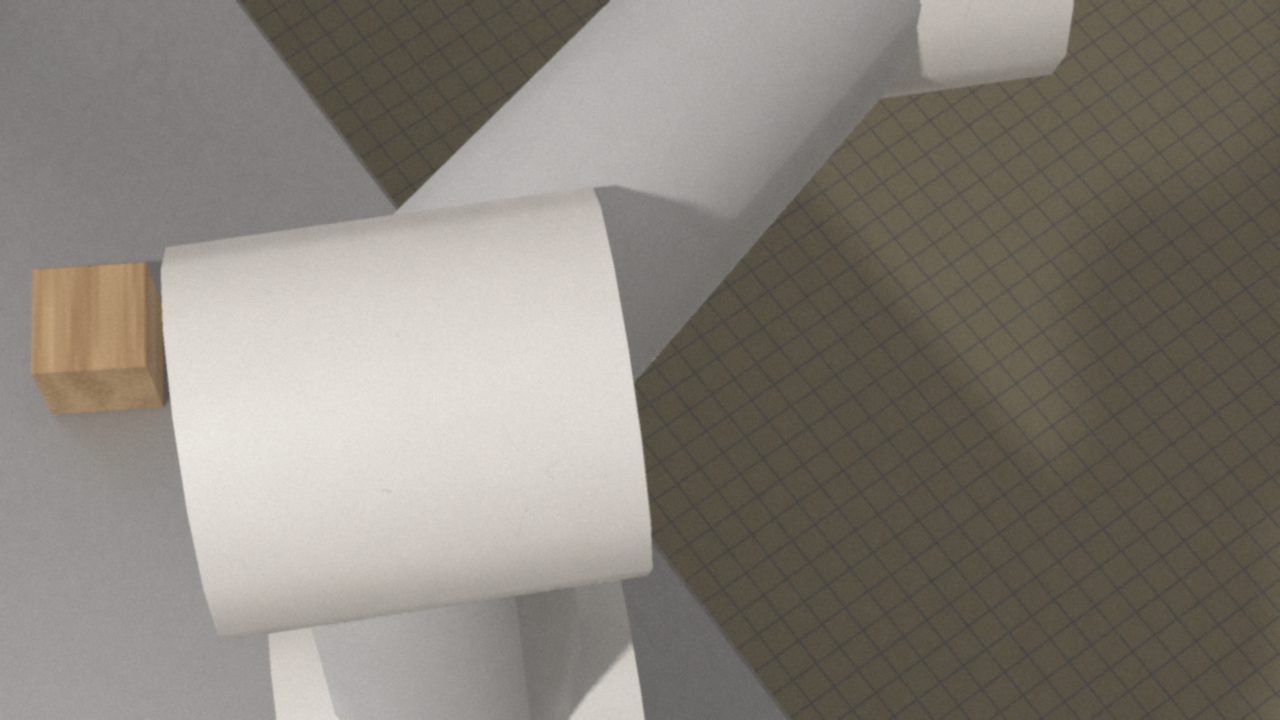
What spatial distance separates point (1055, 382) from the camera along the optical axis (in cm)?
194.0

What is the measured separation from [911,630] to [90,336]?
866 mm

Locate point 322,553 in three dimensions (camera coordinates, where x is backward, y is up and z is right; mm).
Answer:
(-707, -49, -81)

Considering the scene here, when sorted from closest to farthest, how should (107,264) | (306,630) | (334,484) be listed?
(334,484) < (306,630) < (107,264)

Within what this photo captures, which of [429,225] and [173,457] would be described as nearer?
[429,225]

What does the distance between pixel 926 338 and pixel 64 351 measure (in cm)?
93.2

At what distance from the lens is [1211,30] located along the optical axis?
2047 millimetres

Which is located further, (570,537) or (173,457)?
(173,457)

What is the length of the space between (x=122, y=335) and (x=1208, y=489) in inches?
38.97

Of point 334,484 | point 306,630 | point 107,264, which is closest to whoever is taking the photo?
point 334,484

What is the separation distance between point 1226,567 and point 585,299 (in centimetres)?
126.2

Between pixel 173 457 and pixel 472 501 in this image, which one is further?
pixel 173 457

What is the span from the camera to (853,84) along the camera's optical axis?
83.8cm

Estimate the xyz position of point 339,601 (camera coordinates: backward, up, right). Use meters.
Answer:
(-0.723, -0.063, -0.078)

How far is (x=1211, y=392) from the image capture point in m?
1.938

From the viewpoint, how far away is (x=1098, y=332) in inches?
76.96

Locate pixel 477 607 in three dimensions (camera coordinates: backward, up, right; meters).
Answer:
(-0.771, -0.068, -0.045)

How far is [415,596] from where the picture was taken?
0.728 m

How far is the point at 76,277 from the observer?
114.0 cm

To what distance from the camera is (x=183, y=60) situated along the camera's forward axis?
48.45 inches

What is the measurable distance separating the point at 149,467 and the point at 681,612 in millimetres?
229

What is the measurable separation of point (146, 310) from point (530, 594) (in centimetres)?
39.7

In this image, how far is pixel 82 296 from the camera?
1136mm
